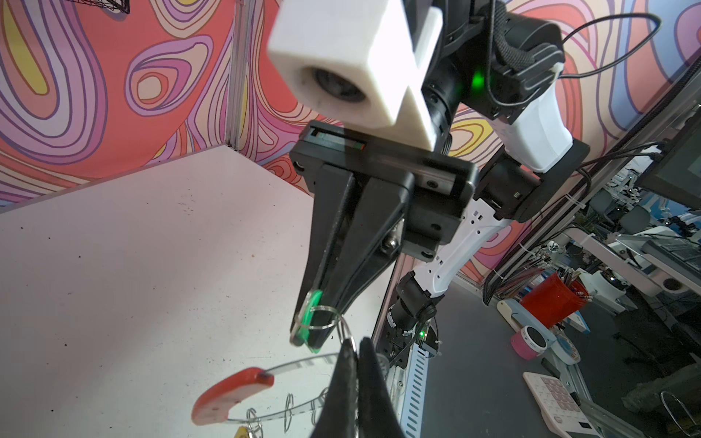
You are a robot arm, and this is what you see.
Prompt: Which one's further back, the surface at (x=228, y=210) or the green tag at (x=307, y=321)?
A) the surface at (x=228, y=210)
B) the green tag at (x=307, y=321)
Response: A) the surface at (x=228, y=210)

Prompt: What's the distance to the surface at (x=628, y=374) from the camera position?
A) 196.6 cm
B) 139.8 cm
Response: A) 196.6 cm

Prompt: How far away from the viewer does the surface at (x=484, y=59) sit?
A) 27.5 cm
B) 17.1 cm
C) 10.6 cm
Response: B) 17.1 cm

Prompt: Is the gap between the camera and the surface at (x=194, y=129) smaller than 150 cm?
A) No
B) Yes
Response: B) Yes

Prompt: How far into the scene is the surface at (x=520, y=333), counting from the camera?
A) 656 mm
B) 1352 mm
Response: A) 656 mm

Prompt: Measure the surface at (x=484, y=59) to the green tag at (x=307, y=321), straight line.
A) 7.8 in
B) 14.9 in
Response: A) 7.8 in

